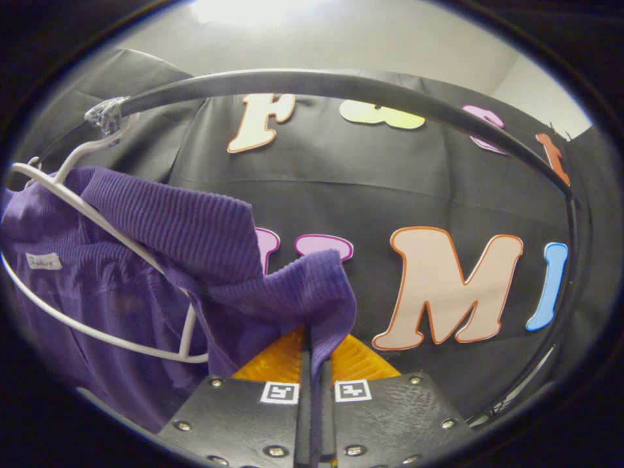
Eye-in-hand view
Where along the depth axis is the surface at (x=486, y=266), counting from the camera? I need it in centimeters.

approximately 31.7cm

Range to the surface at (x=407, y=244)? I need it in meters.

approximately 0.347m

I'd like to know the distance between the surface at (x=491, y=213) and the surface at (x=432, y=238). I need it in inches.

approximately 7.9in

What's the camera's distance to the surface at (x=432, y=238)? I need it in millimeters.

approximately 338mm

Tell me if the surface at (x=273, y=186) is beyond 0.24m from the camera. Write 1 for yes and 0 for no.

1

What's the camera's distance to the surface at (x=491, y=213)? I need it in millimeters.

approximately 341mm

